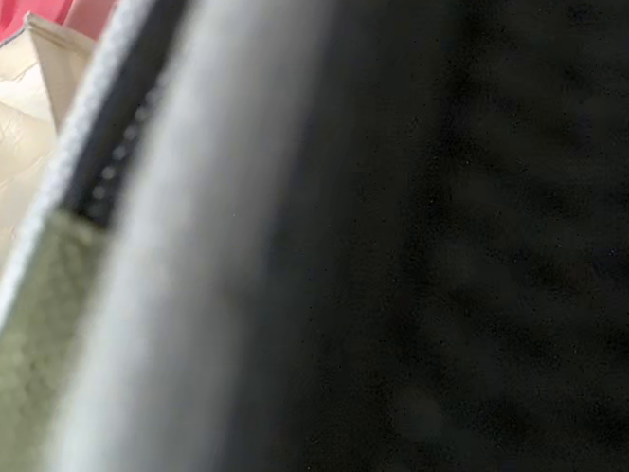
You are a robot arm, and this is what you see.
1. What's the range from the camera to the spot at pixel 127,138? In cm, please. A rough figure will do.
7 cm.
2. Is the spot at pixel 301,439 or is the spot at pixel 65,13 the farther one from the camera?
The spot at pixel 65,13.
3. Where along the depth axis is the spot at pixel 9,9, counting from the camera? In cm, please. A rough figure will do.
56 cm.
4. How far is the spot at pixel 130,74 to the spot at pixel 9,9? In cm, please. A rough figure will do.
58 cm.
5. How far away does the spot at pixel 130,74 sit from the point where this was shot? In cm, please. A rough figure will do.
7 cm.
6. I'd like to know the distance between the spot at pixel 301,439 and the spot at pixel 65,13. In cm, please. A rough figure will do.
52 cm.
